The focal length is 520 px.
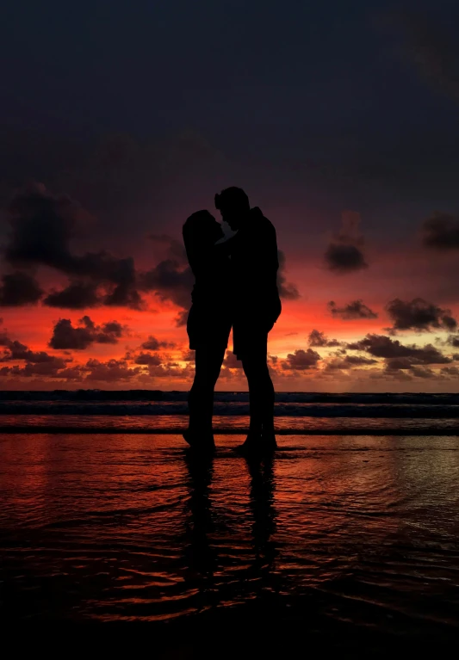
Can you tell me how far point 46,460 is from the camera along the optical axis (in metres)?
4.18

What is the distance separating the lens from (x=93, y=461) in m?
4.14

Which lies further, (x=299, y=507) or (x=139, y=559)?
(x=299, y=507)

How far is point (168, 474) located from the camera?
3492 millimetres

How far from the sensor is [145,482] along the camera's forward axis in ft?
10.5

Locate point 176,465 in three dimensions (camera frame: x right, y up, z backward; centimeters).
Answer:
(-39, -101, -390)

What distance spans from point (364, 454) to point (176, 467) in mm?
1835

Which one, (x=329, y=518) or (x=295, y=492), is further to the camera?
(x=295, y=492)

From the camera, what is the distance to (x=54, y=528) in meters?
2.06

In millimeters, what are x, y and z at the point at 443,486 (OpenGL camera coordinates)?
(1246, -911, -3051)

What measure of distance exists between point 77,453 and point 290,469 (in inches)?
81.9

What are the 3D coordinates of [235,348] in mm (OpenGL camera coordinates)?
(53, -159, -4625)

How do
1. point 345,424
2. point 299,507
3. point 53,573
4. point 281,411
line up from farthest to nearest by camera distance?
1. point 281,411
2. point 345,424
3. point 299,507
4. point 53,573

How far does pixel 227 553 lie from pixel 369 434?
19.1 ft

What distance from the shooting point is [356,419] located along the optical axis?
1007 cm

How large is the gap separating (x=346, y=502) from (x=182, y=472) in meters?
1.34

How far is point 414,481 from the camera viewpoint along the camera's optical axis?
322 cm

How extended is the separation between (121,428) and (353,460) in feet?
14.5

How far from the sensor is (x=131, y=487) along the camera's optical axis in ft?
9.84

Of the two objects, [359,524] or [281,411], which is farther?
[281,411]

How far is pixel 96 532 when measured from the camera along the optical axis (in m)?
2.00

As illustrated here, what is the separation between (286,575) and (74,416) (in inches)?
380

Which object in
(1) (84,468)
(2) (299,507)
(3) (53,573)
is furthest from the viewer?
(1) (84,468)
